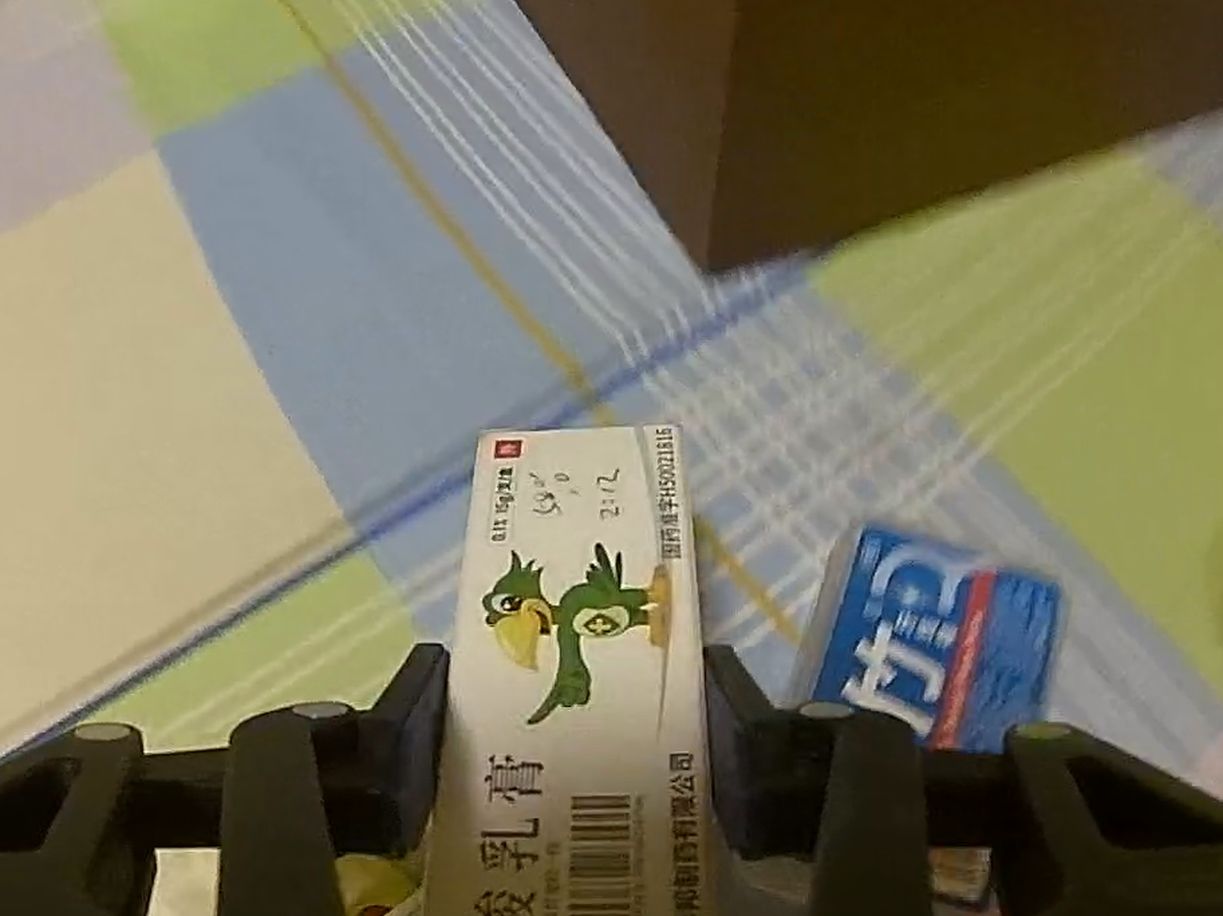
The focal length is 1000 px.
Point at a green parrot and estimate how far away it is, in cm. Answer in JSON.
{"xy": [599, 605], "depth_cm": 15.1}
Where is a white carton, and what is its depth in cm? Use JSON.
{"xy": [569, 824], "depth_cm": 12.8}
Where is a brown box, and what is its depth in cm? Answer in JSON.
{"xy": [800, 67], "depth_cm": 22.2}
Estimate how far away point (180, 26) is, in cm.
35.8
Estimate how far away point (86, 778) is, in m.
0.081
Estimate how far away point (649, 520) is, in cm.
16.4
